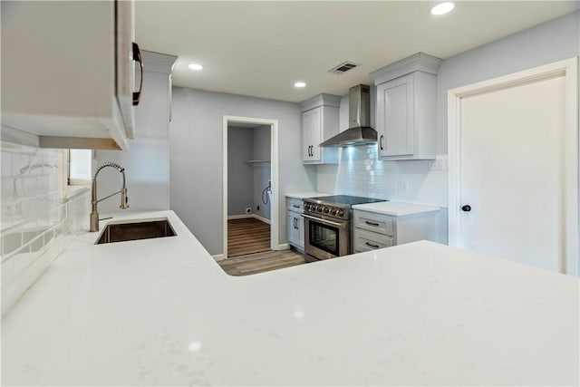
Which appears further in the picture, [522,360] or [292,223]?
[292,223]

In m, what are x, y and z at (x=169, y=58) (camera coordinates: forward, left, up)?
(2.63, 1.15, 1.28)

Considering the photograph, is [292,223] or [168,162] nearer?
[168,162]

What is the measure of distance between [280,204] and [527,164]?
2973 mm

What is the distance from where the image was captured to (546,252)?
83.7 inches

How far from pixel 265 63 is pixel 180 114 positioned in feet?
4.54

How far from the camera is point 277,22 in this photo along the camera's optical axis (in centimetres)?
207

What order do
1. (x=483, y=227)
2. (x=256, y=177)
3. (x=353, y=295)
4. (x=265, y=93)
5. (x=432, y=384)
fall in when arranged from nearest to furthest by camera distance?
1. (x=432, y=384)
2. (x=353, y=295)
3. (x=483, y=227)
4. (x=265, y=93)
5. (x=256, y=177)

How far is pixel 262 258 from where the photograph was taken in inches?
156

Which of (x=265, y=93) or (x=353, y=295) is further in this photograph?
(x=265, y=93)

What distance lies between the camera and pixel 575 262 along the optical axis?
193cm

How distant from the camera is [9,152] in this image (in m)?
0.73

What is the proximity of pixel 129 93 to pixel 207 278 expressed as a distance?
644 millimetres

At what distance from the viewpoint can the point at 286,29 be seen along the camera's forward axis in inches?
85.7

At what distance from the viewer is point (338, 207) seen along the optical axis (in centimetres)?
321

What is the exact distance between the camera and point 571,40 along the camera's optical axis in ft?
6.34

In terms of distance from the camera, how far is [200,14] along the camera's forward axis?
6.48 feet

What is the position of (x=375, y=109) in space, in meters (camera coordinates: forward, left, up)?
(3.55, -1.10, 1.08)

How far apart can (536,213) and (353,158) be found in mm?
2170

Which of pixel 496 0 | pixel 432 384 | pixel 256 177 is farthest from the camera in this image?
pixel 256 177

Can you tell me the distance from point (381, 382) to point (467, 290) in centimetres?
54

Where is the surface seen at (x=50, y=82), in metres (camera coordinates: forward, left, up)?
(0.42, 0.36, 0.17)

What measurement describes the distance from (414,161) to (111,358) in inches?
123
